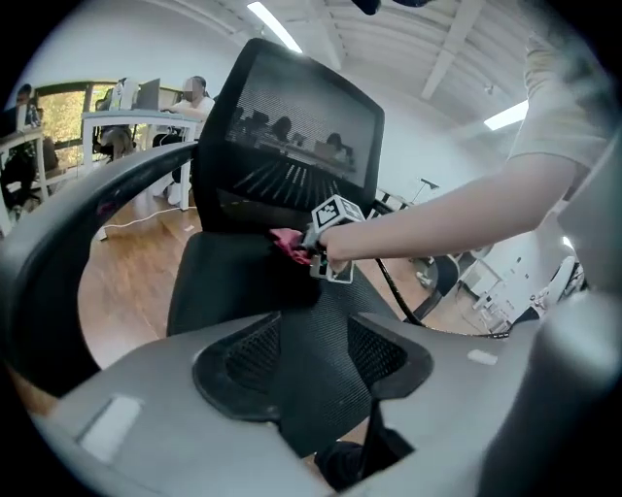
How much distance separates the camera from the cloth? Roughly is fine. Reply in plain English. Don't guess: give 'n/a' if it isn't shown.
Approximately 14 in.
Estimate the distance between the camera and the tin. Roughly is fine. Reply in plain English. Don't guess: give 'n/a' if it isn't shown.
n/a
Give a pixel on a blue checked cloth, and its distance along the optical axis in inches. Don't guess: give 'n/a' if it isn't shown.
n/a
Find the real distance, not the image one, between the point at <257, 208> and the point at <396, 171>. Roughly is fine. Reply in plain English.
Roughly 109 in.
